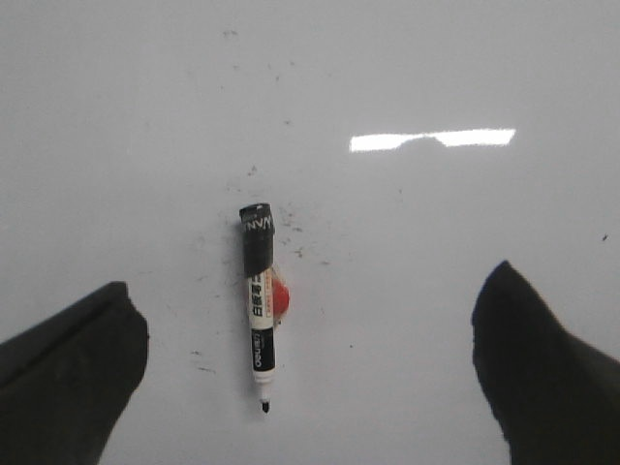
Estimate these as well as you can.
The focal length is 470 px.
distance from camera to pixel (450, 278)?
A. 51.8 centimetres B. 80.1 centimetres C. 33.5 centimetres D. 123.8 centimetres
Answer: C
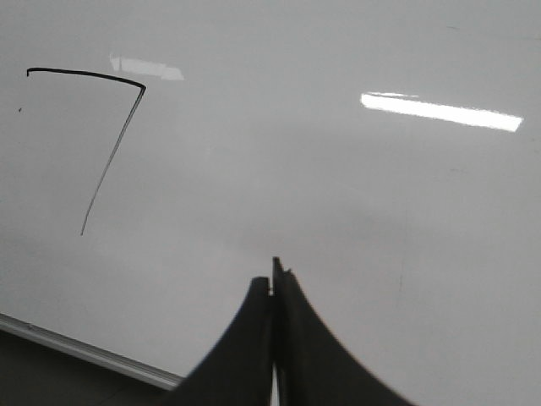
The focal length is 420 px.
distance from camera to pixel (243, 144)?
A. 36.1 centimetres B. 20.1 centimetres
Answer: A
